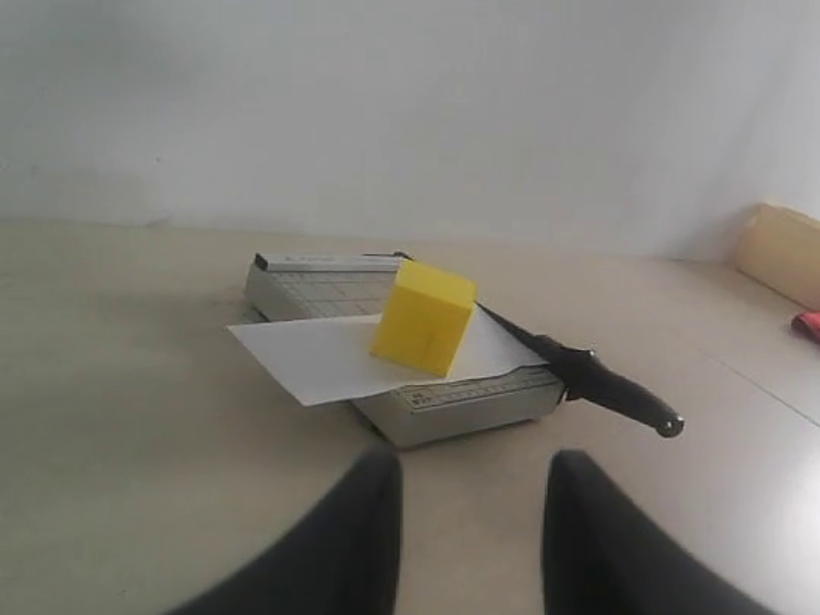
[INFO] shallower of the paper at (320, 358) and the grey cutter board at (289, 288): paper
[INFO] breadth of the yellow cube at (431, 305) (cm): 6.0
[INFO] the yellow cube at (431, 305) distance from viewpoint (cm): 53.1
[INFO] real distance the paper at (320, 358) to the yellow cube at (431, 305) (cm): 8.8
